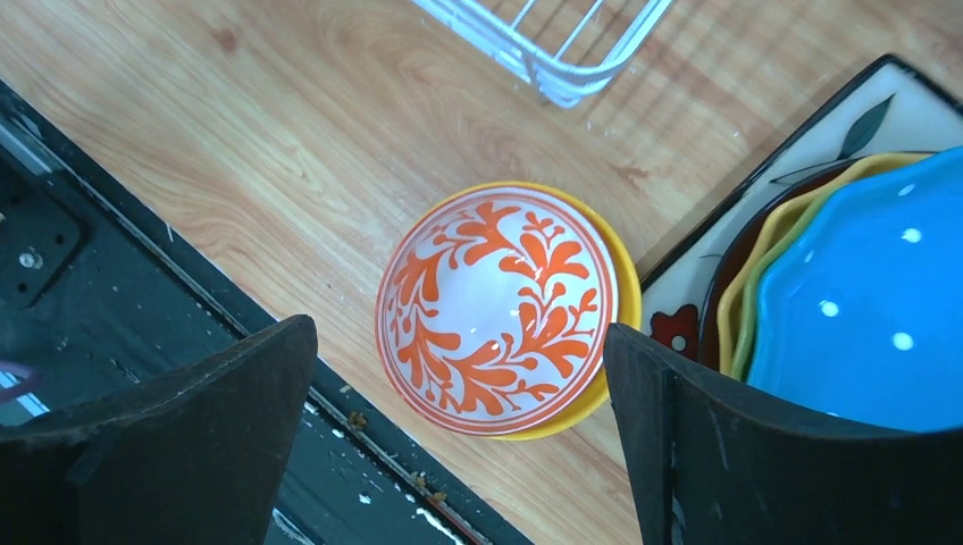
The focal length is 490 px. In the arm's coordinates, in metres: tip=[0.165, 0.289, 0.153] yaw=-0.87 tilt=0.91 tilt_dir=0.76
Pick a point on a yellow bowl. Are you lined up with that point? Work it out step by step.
Yellow bowl: pixel (787, 221)
Spot straight below the gripper: (486, 308)
Error right in the picture ≈ 0.142 m
Error up in the picture ≈ 0.041 m
Picture right, in the arm's axes = (cos(yaw), sin(yaw)) = (cos(-0.87), sin(-0.87)) = (0.645, -0.764)
Picture up, in the arm's axes = (-sin(yaw), cos(yaw)) = (0.764, 0.645)
Move = error right × picture right + error up × picture up = 0.142 × (0.645, -0.764) + 0.041 × (0.764, 0.645) = (0.123, -0.082) m
Target = tip + move = (0.165, 0.289) + (0.123, -0.082) = (0.288, 0.207) m
Distance to move = √(0.123² + (-0.082)²) = 0.148 m
Lined up (within 0.02 m)? 0.148 ≥ 0.02, so no
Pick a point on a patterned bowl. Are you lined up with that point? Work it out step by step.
Patterned bowl: pixel (510, 269)
Spot straight below the gripper: (486, 308)
Error right in the picture ≈ 0.013 m
Error up in the picture ≈ 0.022 m
Picture right, in the arm's axes = (cos(yaw), sin(yaw)) = (cos(-0.87), sin(-0.87)) = (0.645, -0.764)
Picture up, in the arm's axes = (-sin(yaw), cos(yaw)) = (0.764, 0.645)
Move = error right × picture right + error up × picture up = 0.013 × (0.645, -0.764) + 0.022 × (0.764, 0.645) = (0.025, 0.004) m
Target = tip + move = (0.165, 0.289) + (0.025, 0.004) = (0.190, 0.293) m
Distance to move = √(0.025² + 0.004²) = 0.025 m
Lined up (within 0.02 m)? 0.025 ≥ 0.02, so no
